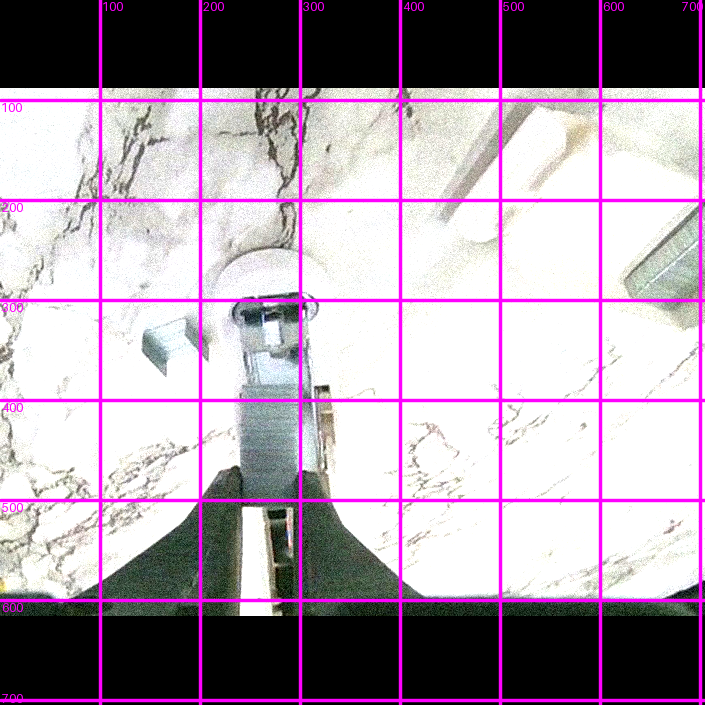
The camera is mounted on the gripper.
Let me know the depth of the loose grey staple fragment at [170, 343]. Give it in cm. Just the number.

15.7

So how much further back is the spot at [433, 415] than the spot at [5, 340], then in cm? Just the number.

4.6

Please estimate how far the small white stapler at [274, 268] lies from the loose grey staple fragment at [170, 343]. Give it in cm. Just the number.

3.8

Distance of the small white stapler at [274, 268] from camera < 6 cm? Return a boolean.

false

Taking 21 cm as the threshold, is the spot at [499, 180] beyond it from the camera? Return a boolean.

false

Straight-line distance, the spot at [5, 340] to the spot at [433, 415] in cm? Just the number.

12.1

